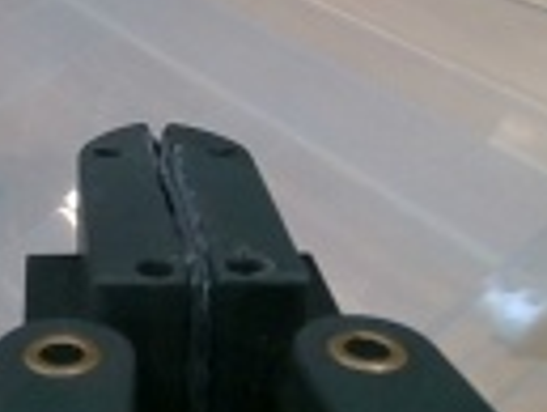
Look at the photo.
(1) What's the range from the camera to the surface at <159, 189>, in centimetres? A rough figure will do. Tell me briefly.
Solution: 10 cm from the camera.
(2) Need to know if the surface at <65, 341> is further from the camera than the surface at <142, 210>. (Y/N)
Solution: N
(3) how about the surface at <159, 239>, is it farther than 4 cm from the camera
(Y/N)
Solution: Y
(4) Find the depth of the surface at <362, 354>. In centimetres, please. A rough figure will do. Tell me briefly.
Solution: Maybe 8 cm.
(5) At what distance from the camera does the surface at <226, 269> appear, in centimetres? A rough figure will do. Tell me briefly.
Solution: Roughly 8 cm from the viewpoint.
